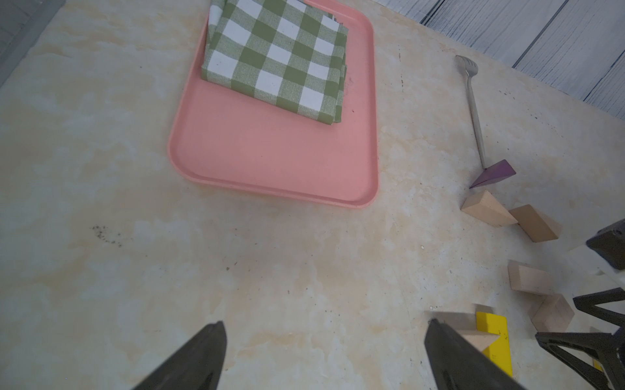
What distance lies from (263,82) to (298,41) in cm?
8.2

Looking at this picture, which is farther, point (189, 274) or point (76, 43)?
point (76, 43)

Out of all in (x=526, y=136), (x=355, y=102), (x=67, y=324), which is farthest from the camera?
(x=526, y=136)

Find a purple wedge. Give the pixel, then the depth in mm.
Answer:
(494, 174), 310 mm

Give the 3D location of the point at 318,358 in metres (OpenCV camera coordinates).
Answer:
(0.002, 0.135, 0.199)

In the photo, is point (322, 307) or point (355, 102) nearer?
point (322, 307)

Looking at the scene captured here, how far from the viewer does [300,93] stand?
9.89 inches

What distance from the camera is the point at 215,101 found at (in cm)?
23.7

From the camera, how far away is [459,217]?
295 mm

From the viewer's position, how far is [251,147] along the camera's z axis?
0.234m

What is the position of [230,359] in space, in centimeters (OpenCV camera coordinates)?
(-7.1, 12.2, 18.0)

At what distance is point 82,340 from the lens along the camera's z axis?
0.521 feet

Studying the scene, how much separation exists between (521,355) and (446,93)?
0.359 meters

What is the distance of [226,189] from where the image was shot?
217mm

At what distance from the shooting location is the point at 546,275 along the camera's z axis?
0.957 feet

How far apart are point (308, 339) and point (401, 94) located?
1.083ft

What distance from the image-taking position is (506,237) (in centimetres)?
31.0

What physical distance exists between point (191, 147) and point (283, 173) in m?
0.094
